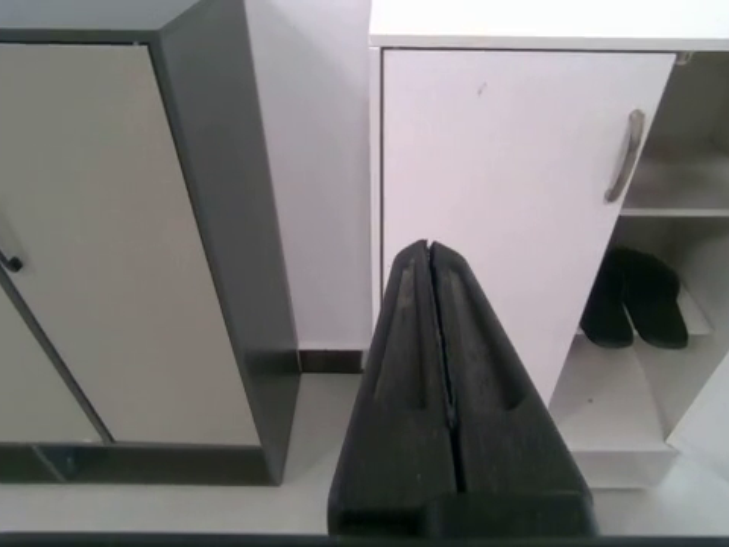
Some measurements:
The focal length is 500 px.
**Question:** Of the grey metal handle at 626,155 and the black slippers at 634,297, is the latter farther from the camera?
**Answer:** yes

